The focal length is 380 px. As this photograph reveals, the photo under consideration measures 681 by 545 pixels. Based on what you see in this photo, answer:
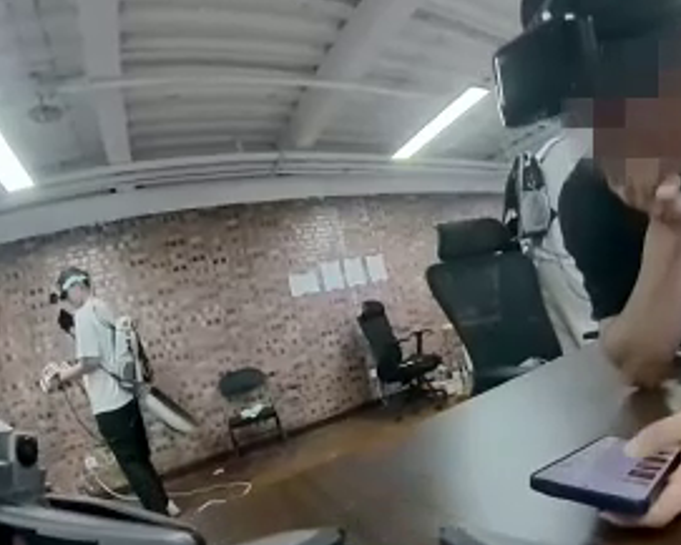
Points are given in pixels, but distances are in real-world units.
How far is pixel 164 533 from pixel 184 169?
11.852 feet

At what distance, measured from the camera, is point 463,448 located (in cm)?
42.2

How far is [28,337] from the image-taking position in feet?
9.032

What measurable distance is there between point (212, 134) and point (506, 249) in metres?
3.105

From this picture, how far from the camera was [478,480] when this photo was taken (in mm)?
329

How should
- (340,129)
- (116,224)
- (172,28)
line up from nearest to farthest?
(172,28), (116,224), (340,129)

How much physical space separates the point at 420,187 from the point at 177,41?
315.6 centimetres

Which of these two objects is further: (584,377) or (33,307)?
(33,307)

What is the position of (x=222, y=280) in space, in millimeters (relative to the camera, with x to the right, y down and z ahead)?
(-1124, 54, 3588)

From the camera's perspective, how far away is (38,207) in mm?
3005

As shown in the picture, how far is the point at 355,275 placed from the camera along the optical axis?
4.186 m

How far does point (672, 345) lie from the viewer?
36.5 cm

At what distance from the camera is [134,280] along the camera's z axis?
3.259 m

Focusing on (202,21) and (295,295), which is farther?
(295,295)

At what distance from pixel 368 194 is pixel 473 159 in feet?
5.238

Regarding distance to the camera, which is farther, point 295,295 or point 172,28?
point 295,295

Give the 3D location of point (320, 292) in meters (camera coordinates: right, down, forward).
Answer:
(-0.212, 0.205, 3.975)

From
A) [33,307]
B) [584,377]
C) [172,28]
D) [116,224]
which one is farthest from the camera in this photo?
[116,224]

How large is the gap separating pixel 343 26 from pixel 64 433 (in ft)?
12.570

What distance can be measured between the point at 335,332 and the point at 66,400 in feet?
8.554

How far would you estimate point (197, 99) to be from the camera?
119.62 inches

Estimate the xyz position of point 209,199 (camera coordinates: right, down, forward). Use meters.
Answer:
(-1.248, -0.715, 3.629)

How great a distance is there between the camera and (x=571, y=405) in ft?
1.480
